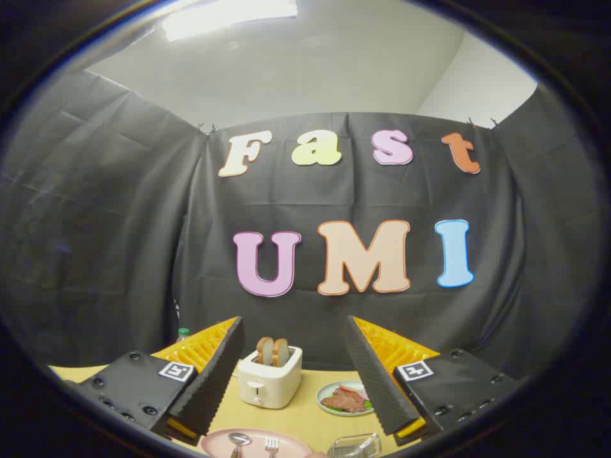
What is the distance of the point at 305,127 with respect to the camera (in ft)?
3.204

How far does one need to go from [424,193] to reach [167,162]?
123.4 cm

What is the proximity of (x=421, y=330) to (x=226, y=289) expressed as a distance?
2.649 ft

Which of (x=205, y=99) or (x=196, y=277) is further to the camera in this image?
(x=205, y=99)

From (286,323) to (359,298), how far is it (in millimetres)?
296

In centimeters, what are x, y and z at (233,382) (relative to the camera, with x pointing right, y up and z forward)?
(-21.6, -53.2, 43.3)

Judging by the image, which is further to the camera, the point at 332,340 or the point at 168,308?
the point at 168,308

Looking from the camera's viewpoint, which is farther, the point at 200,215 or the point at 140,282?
the point at 200,215

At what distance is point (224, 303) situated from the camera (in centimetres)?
78.3

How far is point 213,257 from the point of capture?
0.855 meters

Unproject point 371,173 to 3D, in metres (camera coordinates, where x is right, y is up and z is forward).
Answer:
(0.278, 0.269, 0.825)

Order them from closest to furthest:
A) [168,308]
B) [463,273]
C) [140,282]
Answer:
[463,273], [140,282], [168,308]

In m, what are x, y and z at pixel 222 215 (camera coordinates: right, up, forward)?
(-0.386, 0.072, 0.916)

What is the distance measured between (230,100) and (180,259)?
5.000 feet

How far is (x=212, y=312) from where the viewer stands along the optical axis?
2.561 ft

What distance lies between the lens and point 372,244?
2.431ft

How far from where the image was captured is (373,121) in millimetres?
907

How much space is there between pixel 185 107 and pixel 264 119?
1.033 meters

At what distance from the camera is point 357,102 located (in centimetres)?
145.4

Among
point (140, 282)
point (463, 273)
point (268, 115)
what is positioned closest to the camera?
point (463, 273)

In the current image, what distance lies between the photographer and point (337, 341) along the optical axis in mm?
659

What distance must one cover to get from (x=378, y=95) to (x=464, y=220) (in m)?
1.511

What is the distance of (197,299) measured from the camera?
81.1 centimetres
